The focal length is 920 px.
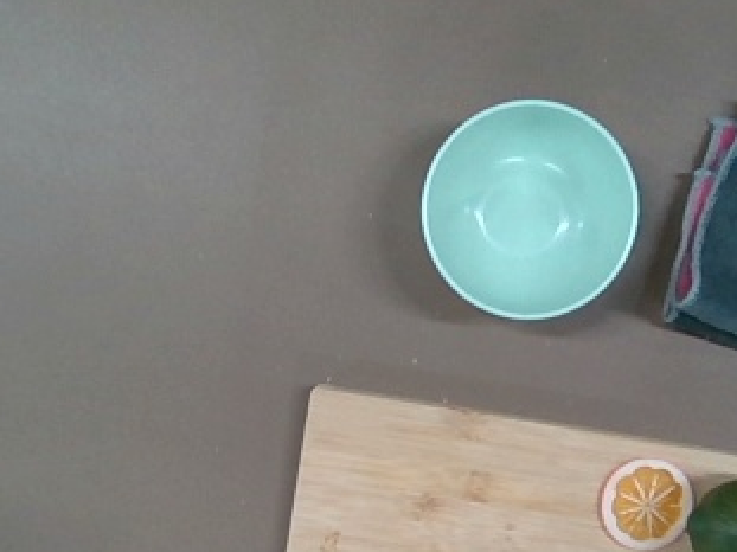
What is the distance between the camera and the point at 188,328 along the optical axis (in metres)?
0.578

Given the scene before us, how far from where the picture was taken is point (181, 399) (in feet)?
1.897

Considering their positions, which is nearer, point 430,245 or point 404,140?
point 430,245

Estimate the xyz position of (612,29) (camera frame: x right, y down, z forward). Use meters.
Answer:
(0.147, -0.147, 0.562)

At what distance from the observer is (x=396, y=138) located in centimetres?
57.0

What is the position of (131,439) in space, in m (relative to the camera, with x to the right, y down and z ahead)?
(-0.149, 0.104, 0.580)

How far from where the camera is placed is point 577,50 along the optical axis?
0.563 meters

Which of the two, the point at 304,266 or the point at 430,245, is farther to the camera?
the point at 304,266

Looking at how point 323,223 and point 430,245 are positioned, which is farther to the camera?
point 323,223

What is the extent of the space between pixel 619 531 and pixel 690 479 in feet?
0.177

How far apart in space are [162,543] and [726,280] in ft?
1.257

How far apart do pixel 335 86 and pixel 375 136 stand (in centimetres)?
3.8

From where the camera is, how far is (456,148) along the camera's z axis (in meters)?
0.527

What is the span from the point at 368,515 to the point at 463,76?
273 millimetres

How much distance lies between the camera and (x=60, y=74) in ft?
1.911

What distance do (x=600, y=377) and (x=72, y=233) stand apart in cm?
33.9

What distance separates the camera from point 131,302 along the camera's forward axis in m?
0.580

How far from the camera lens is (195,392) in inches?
22.74

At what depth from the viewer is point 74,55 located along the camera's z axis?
1.909 feet

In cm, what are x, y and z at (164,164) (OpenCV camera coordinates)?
(-12.3, -6.6, 57.9)

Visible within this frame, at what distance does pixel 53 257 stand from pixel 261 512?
20.5 centimetres
